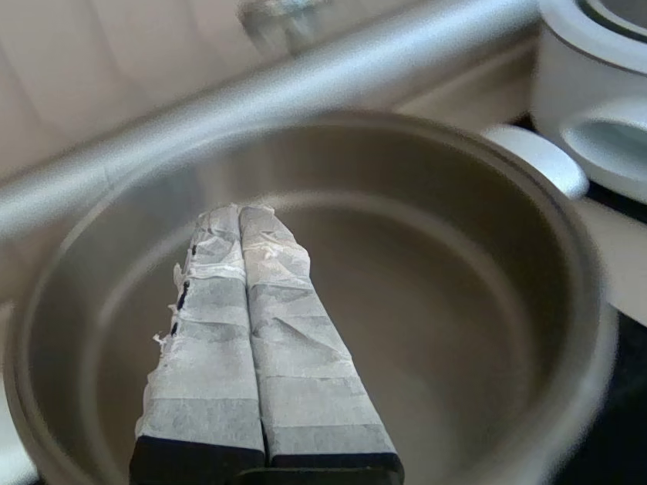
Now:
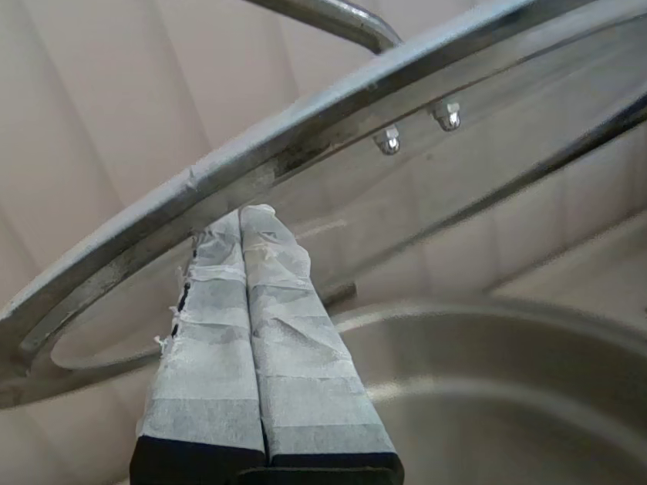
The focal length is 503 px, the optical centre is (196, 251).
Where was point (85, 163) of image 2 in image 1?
out of view
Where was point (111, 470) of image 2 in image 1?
out of view
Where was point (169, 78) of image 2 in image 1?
out of view
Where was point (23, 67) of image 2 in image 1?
out of view
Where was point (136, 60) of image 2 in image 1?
out of view
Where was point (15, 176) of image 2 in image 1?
out of view
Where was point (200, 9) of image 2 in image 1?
out of view
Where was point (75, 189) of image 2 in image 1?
out of view
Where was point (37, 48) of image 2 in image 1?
out of view
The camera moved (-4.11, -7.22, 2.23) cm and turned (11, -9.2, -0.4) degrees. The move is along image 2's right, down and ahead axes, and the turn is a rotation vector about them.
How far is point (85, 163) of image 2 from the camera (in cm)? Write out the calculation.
Same point in image 1: out of view, so can't triangulate
Depth ≈ 33.8 cm
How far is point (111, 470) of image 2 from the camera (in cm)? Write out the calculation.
Same point in image 1: out of view, so can't triangulate
Depth ≈ 45.3 cm
